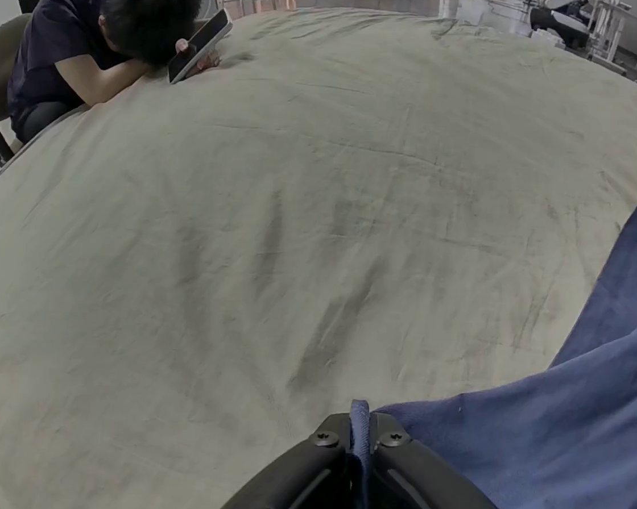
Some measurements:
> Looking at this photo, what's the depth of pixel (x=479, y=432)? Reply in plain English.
Pixel (x=479, y=432) lies at roughly 4.7 inches from the camera.
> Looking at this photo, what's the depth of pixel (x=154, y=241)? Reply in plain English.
Pixel (x=154, y=241) lies at roughly 8.9 inches from the camera.
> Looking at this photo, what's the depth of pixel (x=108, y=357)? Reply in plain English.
Pixel (x=108, y=357) lies at roughly 6.7 inches from the camera.
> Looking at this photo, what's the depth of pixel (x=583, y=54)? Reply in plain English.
Pixel (x=583, y=54) lies at roughly 88.0 inches from the camera.
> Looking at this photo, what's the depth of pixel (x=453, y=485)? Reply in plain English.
Pixel (x=453, y=485) lies at roughly 2.3 inches from the camera.
